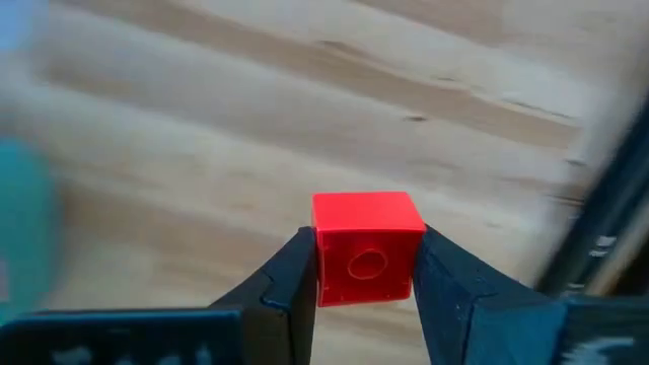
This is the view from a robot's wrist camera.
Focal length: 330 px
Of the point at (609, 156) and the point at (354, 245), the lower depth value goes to the point at (354, 245).
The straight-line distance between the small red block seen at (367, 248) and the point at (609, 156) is one hundred ninety-nine millimetres.
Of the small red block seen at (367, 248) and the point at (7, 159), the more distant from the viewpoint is the point at (7, 159).
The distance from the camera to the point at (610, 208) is two hundred millimetres.
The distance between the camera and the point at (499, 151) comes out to two hundred three millimetres.
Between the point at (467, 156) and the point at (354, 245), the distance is one hundred forty-one millimetres.
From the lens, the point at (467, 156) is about two hundred four millimetres away.
